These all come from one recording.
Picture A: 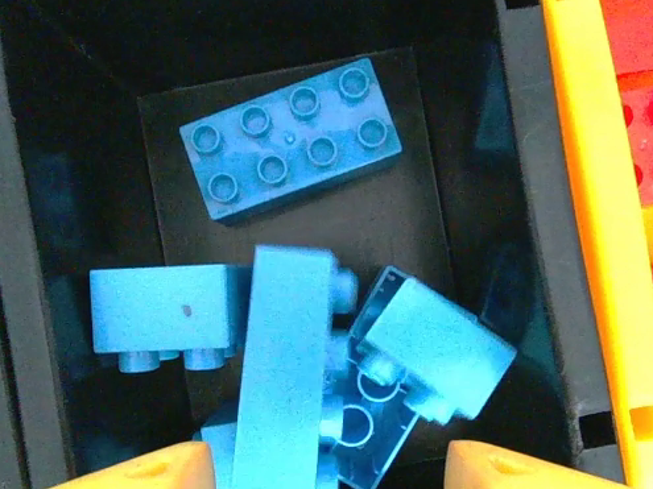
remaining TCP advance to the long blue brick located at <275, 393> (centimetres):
3.2
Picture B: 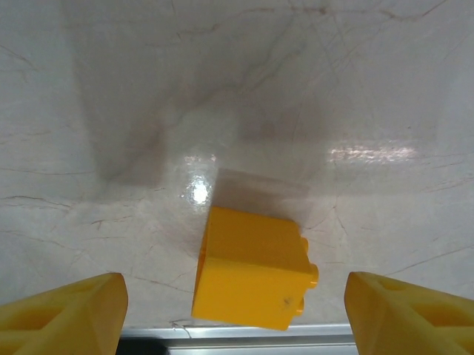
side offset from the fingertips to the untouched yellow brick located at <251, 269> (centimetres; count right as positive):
0.6
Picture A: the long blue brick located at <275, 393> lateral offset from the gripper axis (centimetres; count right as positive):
-1.3
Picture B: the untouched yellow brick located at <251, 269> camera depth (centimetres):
10.0
